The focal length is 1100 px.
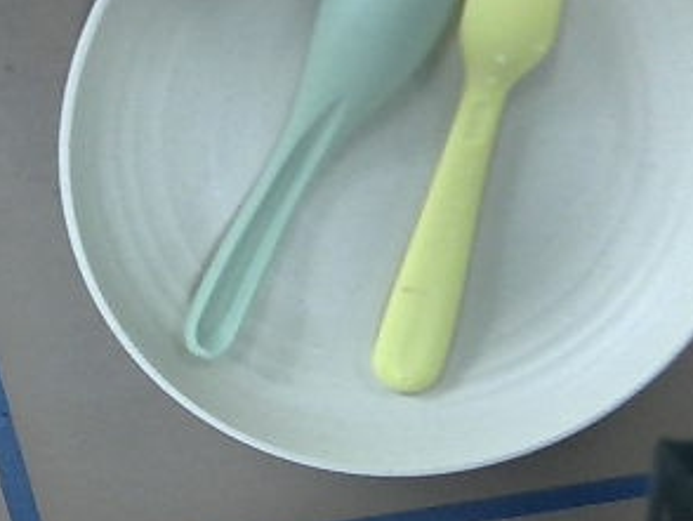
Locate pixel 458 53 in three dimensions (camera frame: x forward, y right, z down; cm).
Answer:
(32.6, 3.3, -6.1)

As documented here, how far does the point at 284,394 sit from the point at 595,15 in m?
0.148

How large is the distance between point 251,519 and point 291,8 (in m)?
0.178

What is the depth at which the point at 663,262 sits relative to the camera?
1.130 ft

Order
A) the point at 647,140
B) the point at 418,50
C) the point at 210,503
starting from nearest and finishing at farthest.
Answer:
the point at 418,50 < the point at 647,140 < the point at 210,503

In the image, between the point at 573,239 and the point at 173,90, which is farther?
the point at 573,239

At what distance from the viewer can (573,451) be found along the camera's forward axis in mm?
390

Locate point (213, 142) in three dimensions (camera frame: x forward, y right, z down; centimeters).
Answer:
(32.4, -4.0, -3.5)

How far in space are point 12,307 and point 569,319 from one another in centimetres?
17.4

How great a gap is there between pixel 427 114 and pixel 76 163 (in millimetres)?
106

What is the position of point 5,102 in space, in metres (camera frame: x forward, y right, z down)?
(0.313, -0.099, -0.046)

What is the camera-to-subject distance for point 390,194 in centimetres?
34.2

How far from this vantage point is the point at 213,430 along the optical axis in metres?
0.370

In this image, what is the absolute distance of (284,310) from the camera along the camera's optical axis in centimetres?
35.1

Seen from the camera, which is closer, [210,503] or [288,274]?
[288,274]

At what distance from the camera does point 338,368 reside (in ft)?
1.164

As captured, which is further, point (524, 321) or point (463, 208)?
point (524, 321)

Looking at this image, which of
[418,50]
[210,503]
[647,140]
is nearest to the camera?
[418,50]

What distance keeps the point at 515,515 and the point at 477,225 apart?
11.2 cm

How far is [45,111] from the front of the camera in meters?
0.316

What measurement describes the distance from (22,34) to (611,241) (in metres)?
0.190

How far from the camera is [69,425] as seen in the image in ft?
1.182

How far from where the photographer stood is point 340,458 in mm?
347
